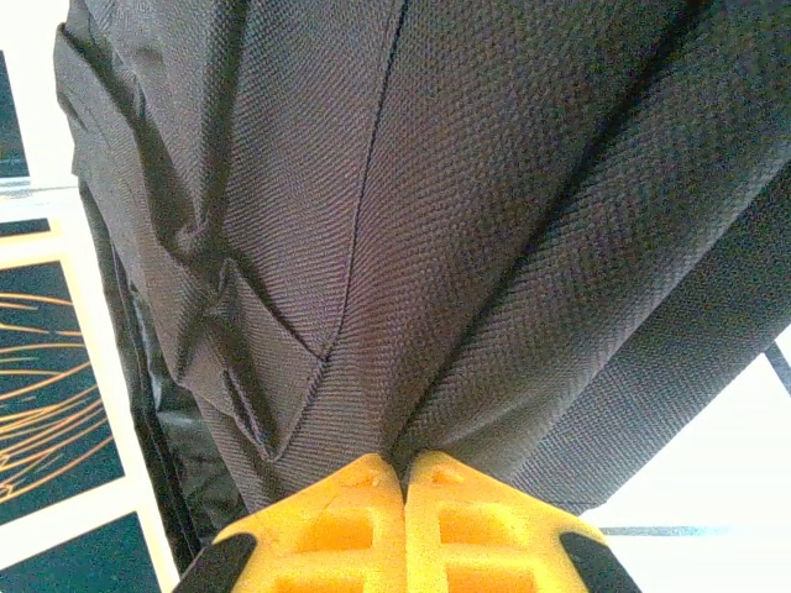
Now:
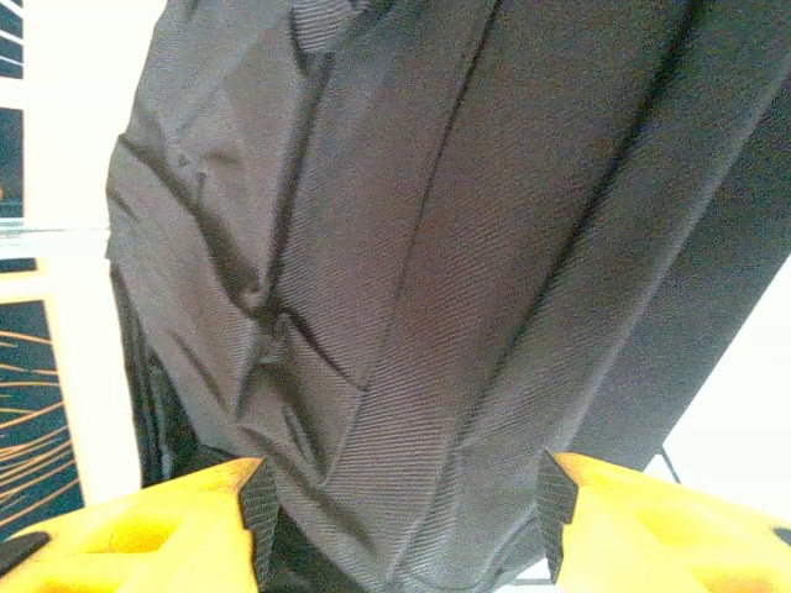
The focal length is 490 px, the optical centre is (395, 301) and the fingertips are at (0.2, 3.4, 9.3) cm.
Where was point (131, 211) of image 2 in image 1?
[81, 121]
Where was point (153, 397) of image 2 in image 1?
[138, 323]
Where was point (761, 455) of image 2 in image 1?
out of view
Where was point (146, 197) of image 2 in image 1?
[91, 98]
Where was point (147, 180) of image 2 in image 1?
[87, 80]
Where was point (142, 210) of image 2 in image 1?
[90, 117]
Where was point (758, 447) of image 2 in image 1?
out of view
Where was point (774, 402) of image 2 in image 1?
out of view
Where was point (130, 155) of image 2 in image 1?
[71, 49]
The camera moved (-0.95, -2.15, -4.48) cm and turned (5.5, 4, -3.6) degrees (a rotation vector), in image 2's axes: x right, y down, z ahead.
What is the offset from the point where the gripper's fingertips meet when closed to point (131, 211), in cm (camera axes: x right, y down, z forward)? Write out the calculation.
In image 1: (81, 121)
Lens distortion: small
Corrected for the turn = (81, 121) rotated by (-5.5, -4, 3.6) degrees = (53, 145)
Parallax in x = 53 - 131 = -78 px
Pixels from centre = 53 - 395 = -342 px
Depth = (focal length * move right - pixels from centre * move ahead) / parallax = (490 * (-0.95) - (-342) * (-4.48)) / (-78) = (-465.5 - 1532.16) / (-78) = -1997.66 / (-78) = 25.6 cm
Right of the camera = (x - centre x) * depth / focal length = (131 - 395) * 25.6 / 490 = -13.8 cm
Down from the camera = (y - centre y) * depth / focal length = (211 - 301) * 25.6 / 490 = -4.7 cm
Offset = (right, down, depth) - fingertips = (-13.8, -4.7, 25.6) - (0.2, 3.4, 9.3) = (-14.0, -8.1, 16.3) cm
Would the fingertips close on that exact spot? no
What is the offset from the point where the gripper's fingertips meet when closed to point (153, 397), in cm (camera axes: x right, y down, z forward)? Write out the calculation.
In image 1: (138, 323)
Lens distortion: small
Corrected for the turn = (138, 323) rotated by (-5.5, -4, 3.6) degrees = (88, 354)
Parallax in x = 88 - 153 = -65 px
Pixels from centre = 88 - 395 = -307 px
Depth = (focal length * move right - pixels from centre * move ahead) / parallax = (490 * (-0.95) - (-307) * (-4.48)) / (-65) = (-465.5 - 1375.36) / (-65) = -1840.86 / (-65) = 28.3 cm
Right of the camera = (x - centre x) * depth / focal length = (153 - 395) * 28.3 / 490 = -14.0 cm
Down from the camera = (y - centre y) * depth / focal length = (397 - 301) * 28.3 / 490 = 5.5 cm
Offset = (right, down, depth) - fingertips = (-14.0, 5.5, 28.3) - (0.2, 3.4, 9.3) = (-14.2, 2.1, 19.0) cm
Would the fingertips close on that exact spot? no
